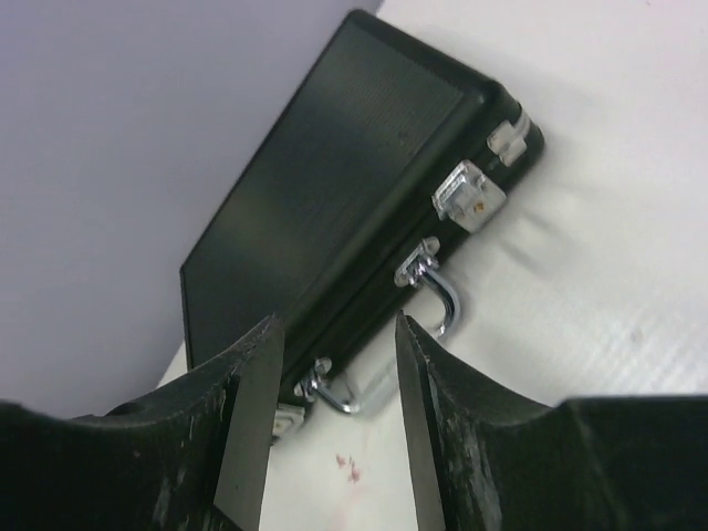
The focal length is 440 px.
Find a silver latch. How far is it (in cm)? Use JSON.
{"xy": [468, 198], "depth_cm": 22.5}
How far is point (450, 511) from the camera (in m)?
0.071
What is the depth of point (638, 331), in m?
0.180
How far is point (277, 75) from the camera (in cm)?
47.8
